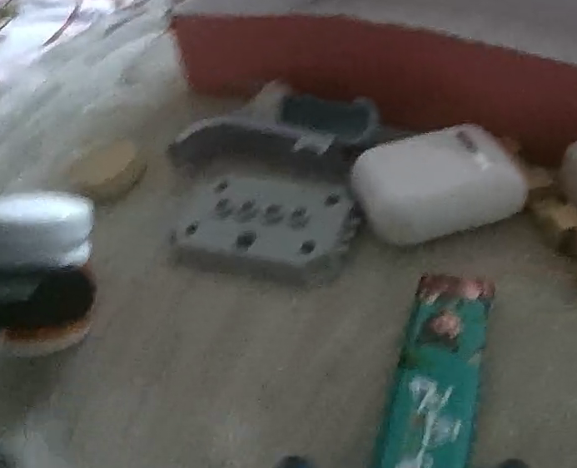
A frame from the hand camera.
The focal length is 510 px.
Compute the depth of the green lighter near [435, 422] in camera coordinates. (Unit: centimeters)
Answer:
11.1 cm.
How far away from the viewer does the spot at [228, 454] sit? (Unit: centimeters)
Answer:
12.7 cm.
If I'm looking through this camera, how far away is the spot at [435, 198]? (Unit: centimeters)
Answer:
15.5 cm.
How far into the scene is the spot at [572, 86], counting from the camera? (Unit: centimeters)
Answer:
15.4 cm.
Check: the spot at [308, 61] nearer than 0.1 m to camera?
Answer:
No.
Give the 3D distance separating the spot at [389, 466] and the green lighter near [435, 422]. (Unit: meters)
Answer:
0.016 m.
